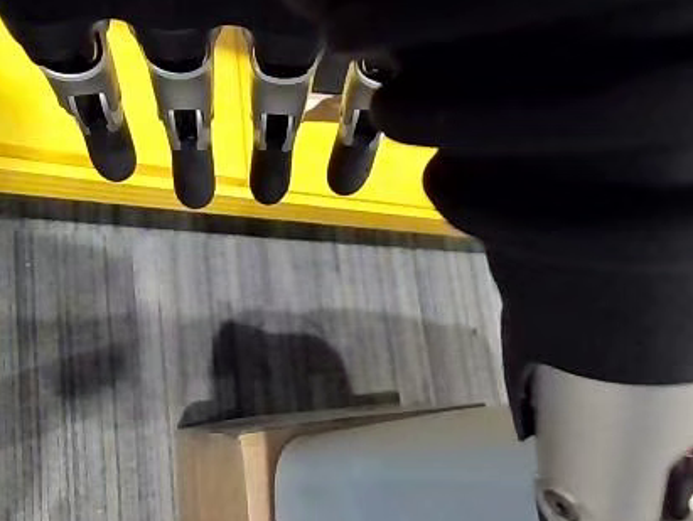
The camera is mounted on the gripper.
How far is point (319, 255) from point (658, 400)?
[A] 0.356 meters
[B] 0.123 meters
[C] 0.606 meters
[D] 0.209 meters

[C] 0.606 meters

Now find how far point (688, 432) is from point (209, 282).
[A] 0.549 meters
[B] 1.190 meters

[A] 0.549 meters

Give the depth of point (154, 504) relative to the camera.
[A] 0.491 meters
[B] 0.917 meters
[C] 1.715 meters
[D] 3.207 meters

[A] 0.491 meters

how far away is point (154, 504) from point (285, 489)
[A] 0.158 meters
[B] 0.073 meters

[A] 0.158 meters

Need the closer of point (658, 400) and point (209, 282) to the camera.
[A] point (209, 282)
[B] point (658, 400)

[B] point (658, 400)

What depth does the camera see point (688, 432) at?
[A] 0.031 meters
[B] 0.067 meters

[B] 0.067 meters

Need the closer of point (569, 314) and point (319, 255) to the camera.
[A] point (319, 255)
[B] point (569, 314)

[B] point (569, 314)

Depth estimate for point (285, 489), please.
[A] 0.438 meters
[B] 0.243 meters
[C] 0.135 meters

[A] 0.438 meters

